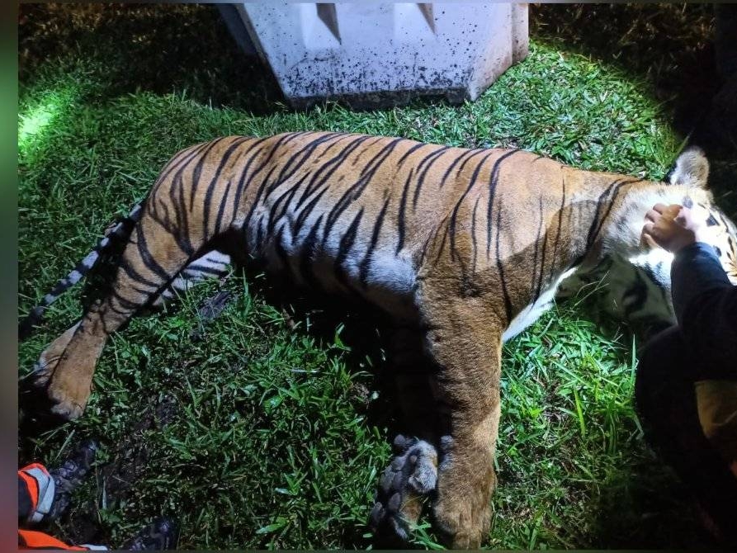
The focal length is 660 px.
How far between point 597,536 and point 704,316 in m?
0.65

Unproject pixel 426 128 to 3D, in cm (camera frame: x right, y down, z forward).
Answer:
(16, -42, 187)

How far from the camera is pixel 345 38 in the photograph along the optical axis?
6.11 ft

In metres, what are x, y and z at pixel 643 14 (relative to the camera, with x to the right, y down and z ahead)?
(0.77, -0.73, 1.83)

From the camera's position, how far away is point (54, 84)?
6.38 feet

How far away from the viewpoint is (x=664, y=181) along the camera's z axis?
1782mm

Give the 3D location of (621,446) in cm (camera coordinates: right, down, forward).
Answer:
(67, 45, 174)

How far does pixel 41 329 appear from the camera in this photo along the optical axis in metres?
1.93

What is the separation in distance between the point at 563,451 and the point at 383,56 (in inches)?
46.6

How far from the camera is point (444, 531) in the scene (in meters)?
1.71

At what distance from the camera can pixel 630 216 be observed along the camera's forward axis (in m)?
1.75

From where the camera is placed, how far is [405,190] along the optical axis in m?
1.85

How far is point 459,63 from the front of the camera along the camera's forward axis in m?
1.83

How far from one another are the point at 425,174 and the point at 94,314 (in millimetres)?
1024

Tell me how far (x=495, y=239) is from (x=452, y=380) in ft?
1.27

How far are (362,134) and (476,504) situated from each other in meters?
1.06

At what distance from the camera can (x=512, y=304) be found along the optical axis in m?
1.74

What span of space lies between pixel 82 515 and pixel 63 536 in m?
0.09
